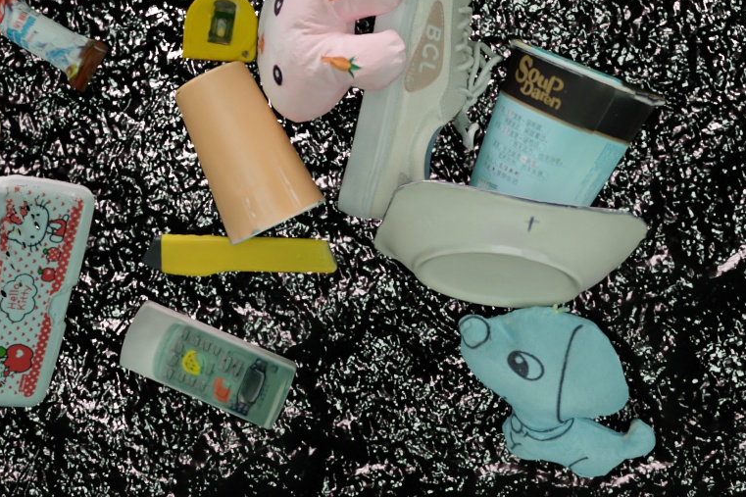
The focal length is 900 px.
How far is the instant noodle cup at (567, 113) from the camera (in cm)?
63.9
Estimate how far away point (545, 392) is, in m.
0.630
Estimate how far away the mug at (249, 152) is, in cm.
67.2
